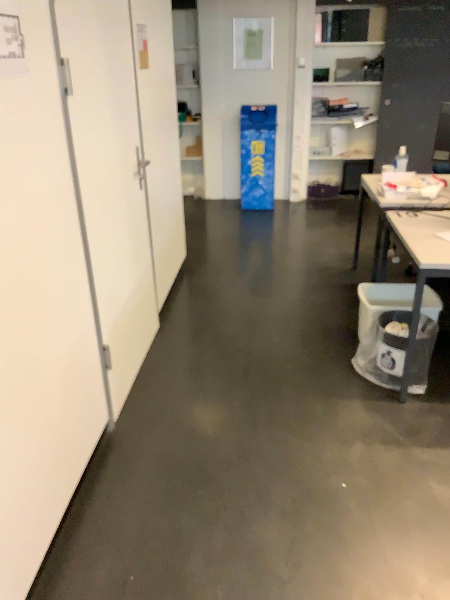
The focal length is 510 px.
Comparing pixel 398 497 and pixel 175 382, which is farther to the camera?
pixel 175 382

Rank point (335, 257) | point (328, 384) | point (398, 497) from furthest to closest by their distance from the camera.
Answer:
point (335, 257) > point (328, 384) > point (398, 497)

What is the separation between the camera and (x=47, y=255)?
1.65 metres

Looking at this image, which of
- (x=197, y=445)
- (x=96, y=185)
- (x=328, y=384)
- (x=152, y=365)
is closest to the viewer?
(x=96, y=185)

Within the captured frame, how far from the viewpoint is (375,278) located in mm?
3039

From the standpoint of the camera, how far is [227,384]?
2660 mm

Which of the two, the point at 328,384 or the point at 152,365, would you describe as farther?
the point at 152,365

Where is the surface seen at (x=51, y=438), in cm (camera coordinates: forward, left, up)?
(172, 59, -49)

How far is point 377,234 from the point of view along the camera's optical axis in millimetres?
3037

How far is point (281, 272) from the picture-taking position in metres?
4.06

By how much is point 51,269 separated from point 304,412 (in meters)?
1.37

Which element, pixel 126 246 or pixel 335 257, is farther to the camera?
pixel 335 257

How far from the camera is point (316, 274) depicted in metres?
3.99

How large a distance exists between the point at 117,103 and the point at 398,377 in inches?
75.3

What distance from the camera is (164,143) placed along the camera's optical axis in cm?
345

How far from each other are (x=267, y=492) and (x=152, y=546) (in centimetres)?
48

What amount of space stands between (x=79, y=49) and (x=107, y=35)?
398 mm

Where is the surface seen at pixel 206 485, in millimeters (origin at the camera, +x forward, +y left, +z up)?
(2025, 71, -767)

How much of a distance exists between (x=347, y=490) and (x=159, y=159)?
92.3 inches

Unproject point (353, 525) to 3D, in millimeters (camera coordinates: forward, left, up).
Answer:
(1829, -469, -837)

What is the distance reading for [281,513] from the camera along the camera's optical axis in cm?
189

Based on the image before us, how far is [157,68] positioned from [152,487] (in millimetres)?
2555

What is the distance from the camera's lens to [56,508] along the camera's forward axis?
68.5 inches
